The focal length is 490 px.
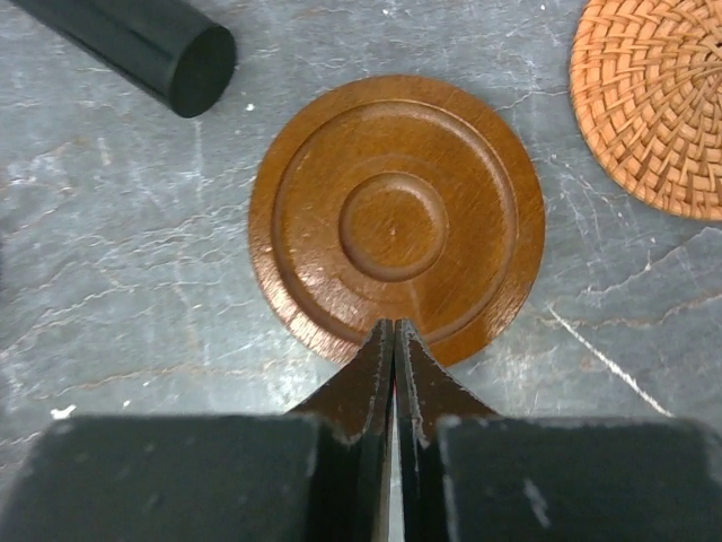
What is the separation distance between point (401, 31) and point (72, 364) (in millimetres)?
194

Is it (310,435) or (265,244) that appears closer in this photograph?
(310,435)

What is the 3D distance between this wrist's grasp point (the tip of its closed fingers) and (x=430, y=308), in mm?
35

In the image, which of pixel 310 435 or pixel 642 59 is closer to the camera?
pixel 310 435

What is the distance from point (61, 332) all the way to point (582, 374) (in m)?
0.216

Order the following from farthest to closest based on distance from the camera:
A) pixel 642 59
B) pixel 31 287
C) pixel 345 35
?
pixel 31 287 > pixel 345 35 > pixel 642 59

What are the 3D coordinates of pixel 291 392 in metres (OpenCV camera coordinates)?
(-0.028, 0.049, 0.200)

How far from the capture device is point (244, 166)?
0.649ft

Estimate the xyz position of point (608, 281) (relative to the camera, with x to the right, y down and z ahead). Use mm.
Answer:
(92, 4, 174)

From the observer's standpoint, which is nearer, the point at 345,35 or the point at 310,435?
the point at 310,435

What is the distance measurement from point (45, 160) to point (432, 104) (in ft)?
0.536

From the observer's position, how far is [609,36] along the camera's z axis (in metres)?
0.166

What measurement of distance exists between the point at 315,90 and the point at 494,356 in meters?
0.124

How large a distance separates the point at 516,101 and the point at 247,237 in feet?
0.373

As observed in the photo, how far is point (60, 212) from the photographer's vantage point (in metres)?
0.214

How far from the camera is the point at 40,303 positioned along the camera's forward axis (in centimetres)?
21.9

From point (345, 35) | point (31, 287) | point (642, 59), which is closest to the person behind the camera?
point (642, 59)

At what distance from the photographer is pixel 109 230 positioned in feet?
0.691

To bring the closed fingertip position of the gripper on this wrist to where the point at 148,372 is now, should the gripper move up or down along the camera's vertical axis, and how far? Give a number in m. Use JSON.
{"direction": "down", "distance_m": 0.025}

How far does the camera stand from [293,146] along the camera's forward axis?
0.603ft

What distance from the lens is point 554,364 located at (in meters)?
0.180

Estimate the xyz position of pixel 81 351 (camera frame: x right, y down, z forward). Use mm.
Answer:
(-119, 35, 217)

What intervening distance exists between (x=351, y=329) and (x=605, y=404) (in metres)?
0.101

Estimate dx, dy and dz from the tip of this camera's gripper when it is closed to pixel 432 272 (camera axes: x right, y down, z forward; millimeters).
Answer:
(16, -17, 31)

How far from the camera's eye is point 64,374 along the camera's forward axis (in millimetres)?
219

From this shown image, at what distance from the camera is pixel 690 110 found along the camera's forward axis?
0.162m

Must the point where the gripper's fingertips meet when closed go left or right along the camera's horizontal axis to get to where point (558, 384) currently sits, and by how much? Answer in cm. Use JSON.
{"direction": "right", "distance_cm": 6.5}
